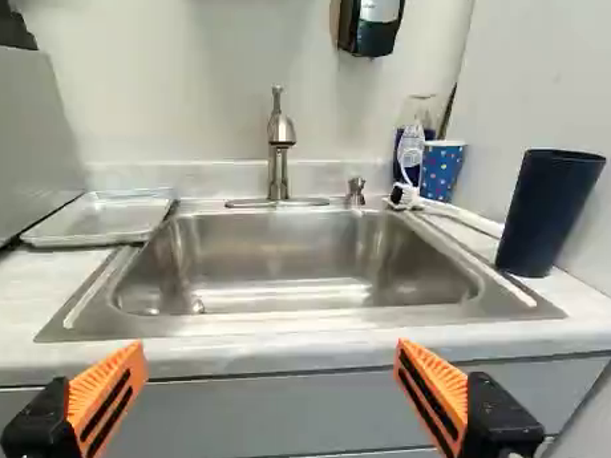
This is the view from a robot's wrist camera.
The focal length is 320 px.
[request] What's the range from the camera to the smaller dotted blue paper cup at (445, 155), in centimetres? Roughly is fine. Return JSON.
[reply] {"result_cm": 69}
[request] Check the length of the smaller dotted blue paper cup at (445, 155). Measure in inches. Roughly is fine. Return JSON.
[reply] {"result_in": 5}
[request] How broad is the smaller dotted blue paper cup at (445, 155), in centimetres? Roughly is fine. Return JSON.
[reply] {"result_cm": 8}
